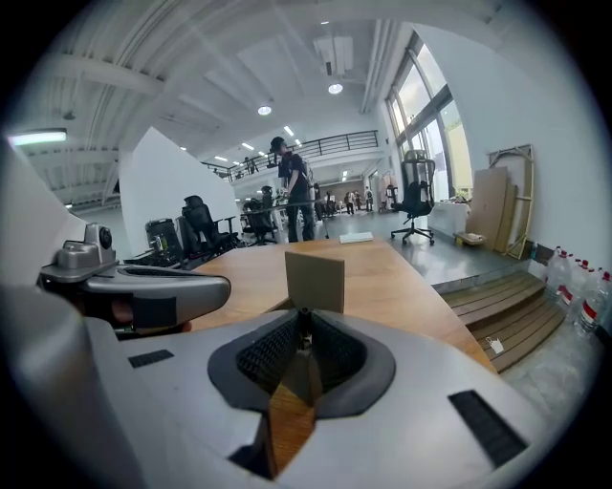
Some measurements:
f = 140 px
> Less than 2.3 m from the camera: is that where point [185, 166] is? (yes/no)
no
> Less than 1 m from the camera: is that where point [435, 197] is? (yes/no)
no
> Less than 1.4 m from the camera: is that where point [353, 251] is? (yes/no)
yes
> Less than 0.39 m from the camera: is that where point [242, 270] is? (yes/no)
no
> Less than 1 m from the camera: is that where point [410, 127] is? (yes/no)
no
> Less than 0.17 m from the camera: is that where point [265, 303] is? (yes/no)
no
